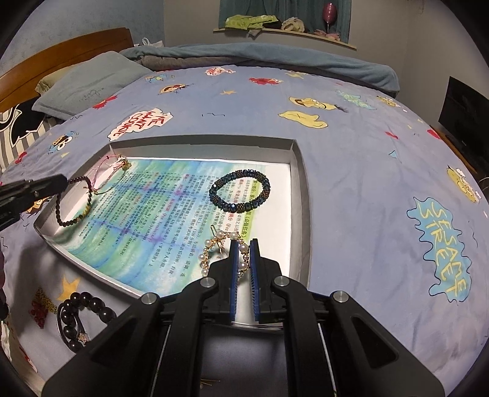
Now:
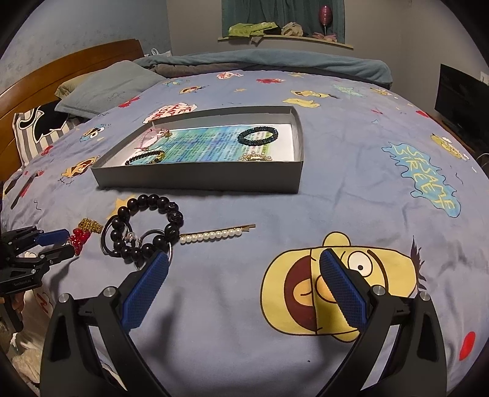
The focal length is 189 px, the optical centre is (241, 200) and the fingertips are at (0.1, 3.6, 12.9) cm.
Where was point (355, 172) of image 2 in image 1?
[372, 269]
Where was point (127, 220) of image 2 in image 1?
[76, 316]
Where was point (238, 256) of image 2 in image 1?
out of view
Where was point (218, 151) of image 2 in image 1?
[179, 217]
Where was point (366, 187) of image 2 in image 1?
[382, 299]
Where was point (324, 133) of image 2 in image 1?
[335, 183]
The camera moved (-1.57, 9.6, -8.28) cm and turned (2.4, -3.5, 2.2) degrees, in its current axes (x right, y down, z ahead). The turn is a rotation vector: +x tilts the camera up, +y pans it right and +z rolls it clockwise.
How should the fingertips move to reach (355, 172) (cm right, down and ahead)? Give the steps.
Match in image 1: (372, 269)
Lens distortion: too large to triangulate
Estimated depth ≈ 19.9 cm
Right of the camera ≈ 13.9 cm
Down from the camera ≈ -3.4 cm
Offset = (right, down, depth) - fingertips = (13.9, -3.4, 19.9) - (0.1, 3.6, 12.9) = (13.8, -7.0, 7.0) cm
Would the fingertips close on that exact spot? no
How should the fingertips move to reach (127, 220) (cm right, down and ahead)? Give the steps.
Match in image 1: (76, 316)
Lens distortion: too large to triangulate
Estimated depth ≈ 18.6 cm
Right of the camera ≈ -13.1 cm
Down from the camera ≈ 2.3 cm
Offset = (right, down, depth) - fingertips = (-13.1, 2.3, 18.6) - (0.1, 3.6, 12.9) = (-13.2, -1.3, 5.7) cm
Would the fingertips close on that exact spot? no
